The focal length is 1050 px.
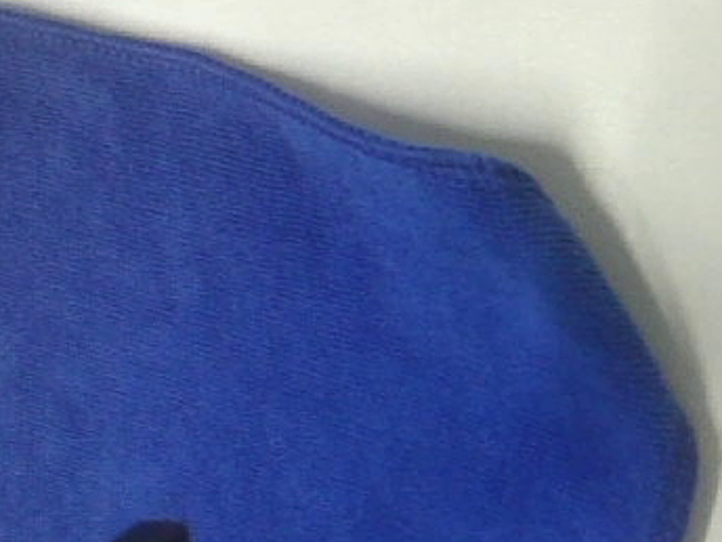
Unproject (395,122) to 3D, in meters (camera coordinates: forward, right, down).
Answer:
(0.204, 0.007, -0.028)

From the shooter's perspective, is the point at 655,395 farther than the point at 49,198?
No

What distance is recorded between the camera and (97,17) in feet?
0.76

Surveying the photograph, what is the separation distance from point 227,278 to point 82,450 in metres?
0.06

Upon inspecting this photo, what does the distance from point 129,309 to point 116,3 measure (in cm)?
6.4

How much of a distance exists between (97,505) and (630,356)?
0.440ft

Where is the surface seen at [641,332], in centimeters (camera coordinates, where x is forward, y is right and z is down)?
(18.3, 5.0, 1.1)

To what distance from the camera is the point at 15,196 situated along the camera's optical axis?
24.7 cm

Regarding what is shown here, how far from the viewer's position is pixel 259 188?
217 mm

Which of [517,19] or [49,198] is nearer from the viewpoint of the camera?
[517,19]

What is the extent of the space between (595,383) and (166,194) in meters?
0.10

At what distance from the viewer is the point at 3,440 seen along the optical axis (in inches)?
10.30

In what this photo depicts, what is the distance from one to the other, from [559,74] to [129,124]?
9.4 centimetres

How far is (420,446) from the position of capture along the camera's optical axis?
21.0cm

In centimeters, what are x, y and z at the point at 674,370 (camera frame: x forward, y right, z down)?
(18.6, 5.7, 1.8)

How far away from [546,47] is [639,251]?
0.04 m

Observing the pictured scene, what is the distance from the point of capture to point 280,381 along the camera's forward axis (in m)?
0.22

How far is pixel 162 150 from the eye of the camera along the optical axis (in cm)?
22.7

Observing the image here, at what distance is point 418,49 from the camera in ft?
0.65

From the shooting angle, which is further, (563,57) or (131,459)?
(131,459)

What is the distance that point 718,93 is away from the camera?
17.5cm
